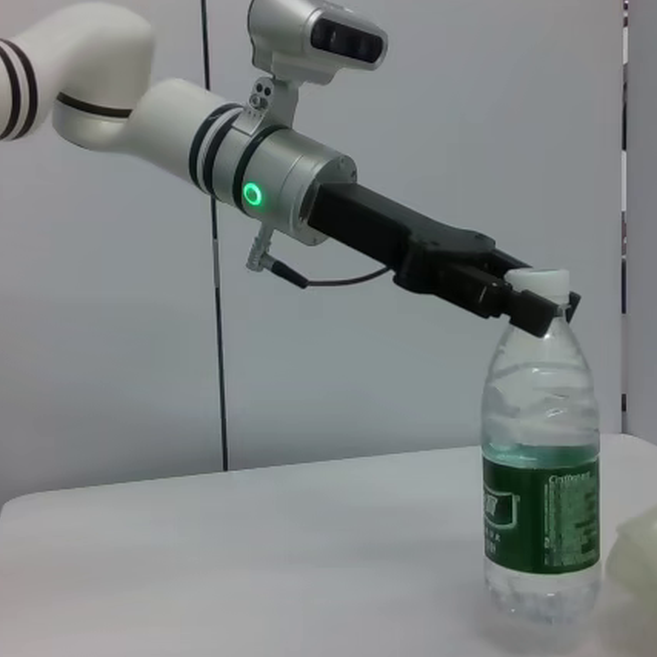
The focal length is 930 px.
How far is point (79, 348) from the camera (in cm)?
84.3
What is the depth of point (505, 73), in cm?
88.8
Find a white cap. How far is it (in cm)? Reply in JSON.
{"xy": [551, 283], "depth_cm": 47.9}
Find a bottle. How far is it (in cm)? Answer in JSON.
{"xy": [540, 422], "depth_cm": 46.8}
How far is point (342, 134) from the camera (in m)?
0.868
